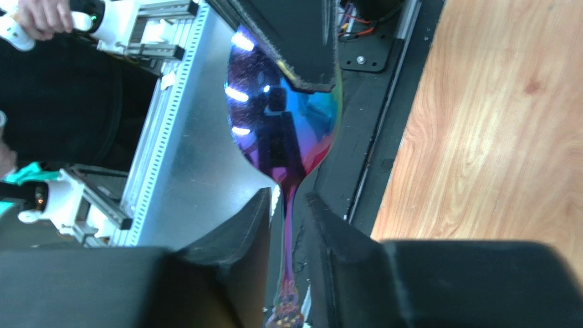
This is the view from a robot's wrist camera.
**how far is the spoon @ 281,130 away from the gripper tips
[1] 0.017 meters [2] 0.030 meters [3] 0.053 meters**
[3]

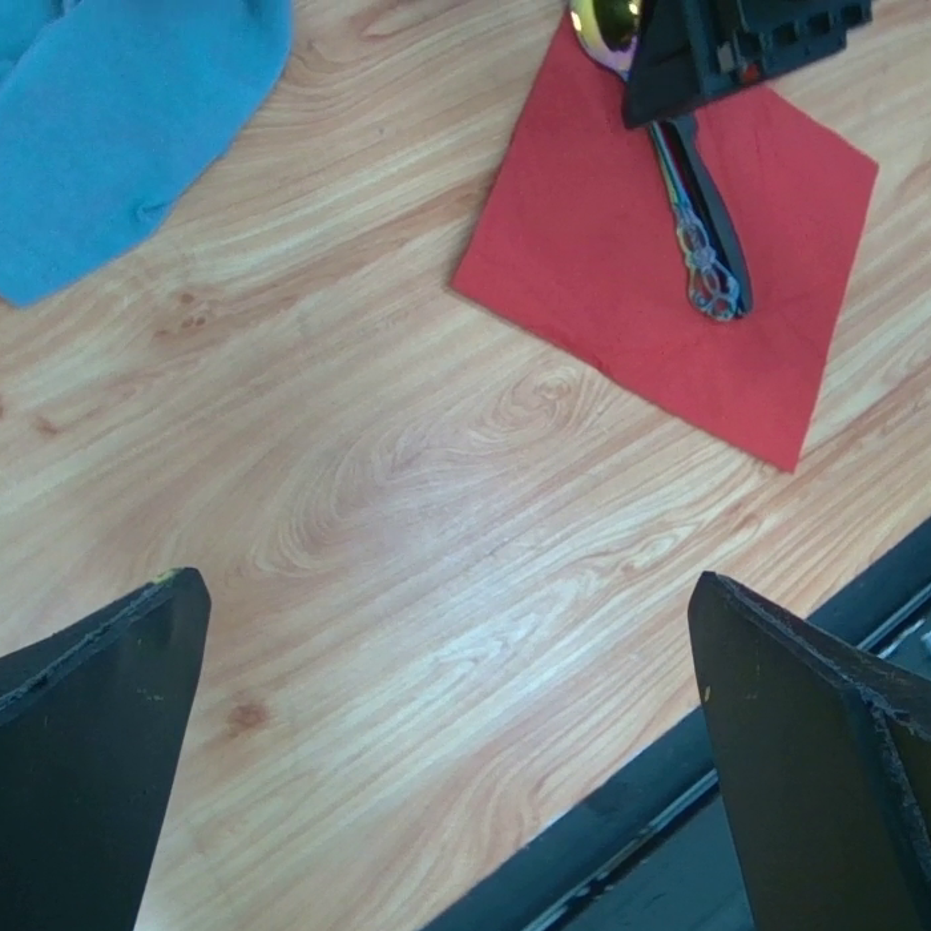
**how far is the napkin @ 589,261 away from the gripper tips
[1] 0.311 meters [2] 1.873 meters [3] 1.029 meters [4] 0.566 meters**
[1]

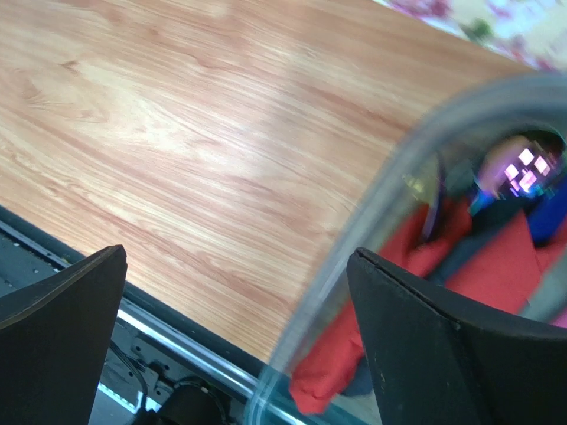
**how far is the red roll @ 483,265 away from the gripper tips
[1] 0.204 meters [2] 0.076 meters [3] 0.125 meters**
[1]

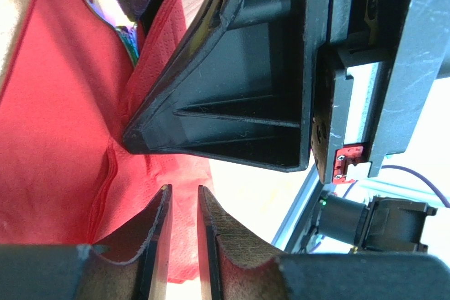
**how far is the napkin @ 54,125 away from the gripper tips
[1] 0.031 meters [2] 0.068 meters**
[2]

